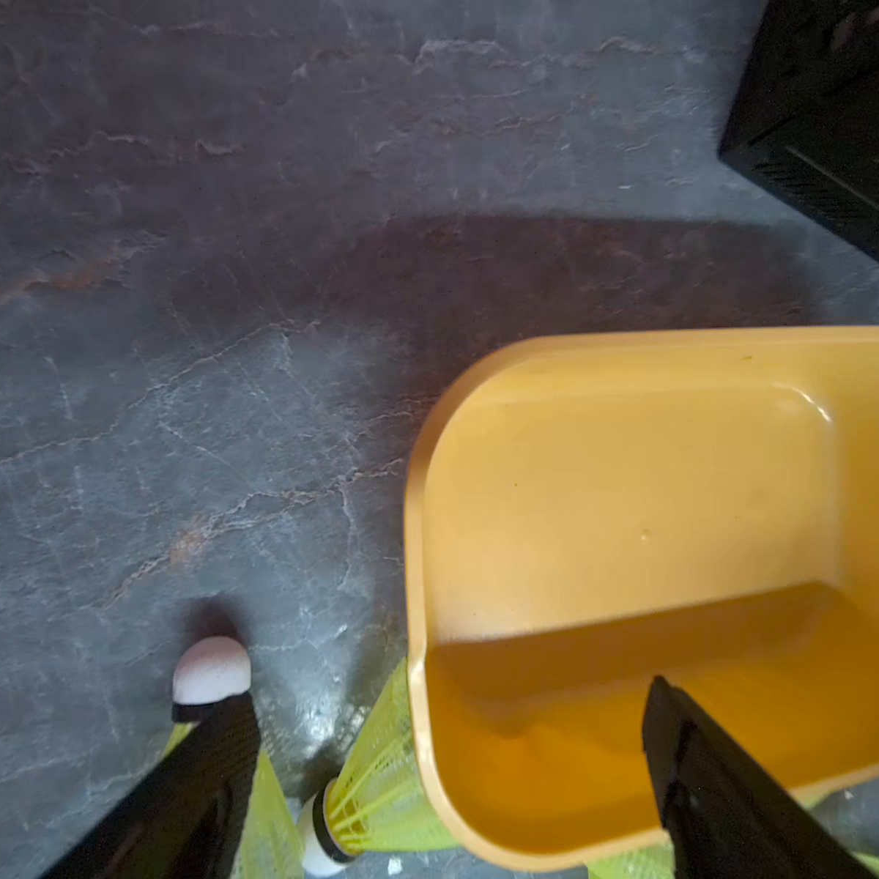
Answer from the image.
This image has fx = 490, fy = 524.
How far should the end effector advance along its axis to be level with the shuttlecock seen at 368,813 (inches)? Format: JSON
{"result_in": 1.5}
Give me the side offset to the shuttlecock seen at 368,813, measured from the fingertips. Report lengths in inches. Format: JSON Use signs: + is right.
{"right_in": -1.2}
